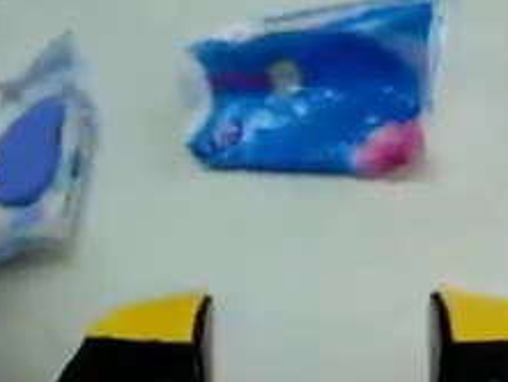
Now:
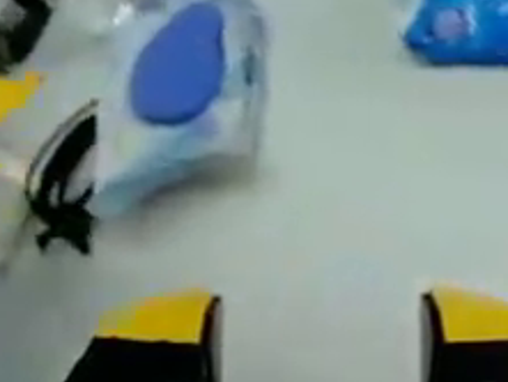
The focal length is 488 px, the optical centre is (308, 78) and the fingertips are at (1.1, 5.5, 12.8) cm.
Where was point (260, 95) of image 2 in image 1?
[84, 186]
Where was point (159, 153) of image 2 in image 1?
[2, 231]
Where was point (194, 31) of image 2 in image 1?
[40, 124]
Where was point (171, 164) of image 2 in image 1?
[9, 241]
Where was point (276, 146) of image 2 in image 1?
[93, 230]
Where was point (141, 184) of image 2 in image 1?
out of view
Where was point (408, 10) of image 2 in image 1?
[195, 120]
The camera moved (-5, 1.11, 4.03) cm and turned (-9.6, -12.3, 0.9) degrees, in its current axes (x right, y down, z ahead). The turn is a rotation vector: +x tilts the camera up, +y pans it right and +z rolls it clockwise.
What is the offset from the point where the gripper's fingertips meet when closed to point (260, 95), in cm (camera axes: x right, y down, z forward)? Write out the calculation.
In image 1: (84, 186)
Lens distortion: too large to triangulate
Estimated depth: about 26.7 cm
Right of the camera = (x - centre x) * depth / focal length = (260 - 308) * 26.7 / 488 = -2.6 cm
Down from the camera = (y - centre y) * depth / focal length = (95 - 78) * 26.7 / 488 = 0.9 cm
From the fingertips = (right, down, depth) - fingertips = (-2.6, 0.9, 26.7) - (1.1, 5.5, 12.8) = (-3.7, -4.6, 13.9) cm
Is that point where the fingertips would close? no
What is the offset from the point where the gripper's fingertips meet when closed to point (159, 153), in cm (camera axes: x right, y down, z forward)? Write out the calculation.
In image 1: (2, 231)
Lens distortion: too large to triangulate
Estimated depth: about 24.5 cm
Right of the camera: about -7.8 cm
Down from the camera: about 3.9 cm
From the fingertips = (right, down, depth) - fingertips = (-7.8, 3.9, 24.5) - (1.1, 5.5, 12.8) = (-8.9, -1.6, 11.7) cm
Is that point where the fingertips would close? no
